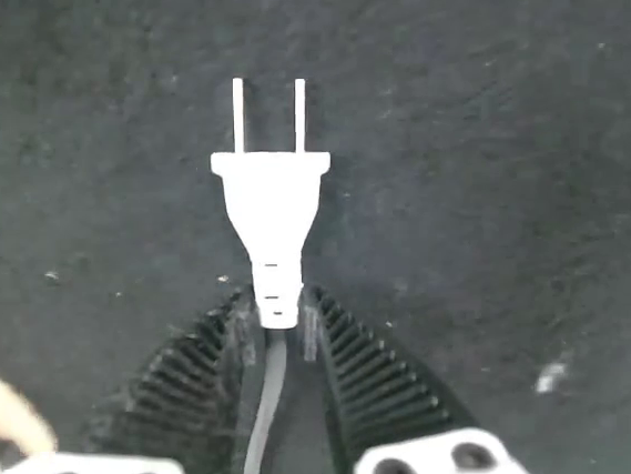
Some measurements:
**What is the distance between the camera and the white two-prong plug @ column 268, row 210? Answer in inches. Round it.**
Maybe 4 in.

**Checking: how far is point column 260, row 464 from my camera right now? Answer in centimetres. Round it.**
Depth: 15 cm.

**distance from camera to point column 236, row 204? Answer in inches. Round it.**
Roughly 4 in from the viewpoint.

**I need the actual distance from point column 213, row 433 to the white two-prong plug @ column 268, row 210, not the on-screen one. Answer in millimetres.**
Just about 45 mm.

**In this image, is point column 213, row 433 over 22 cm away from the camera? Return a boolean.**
false

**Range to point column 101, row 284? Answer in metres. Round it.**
That's 0.13 m.

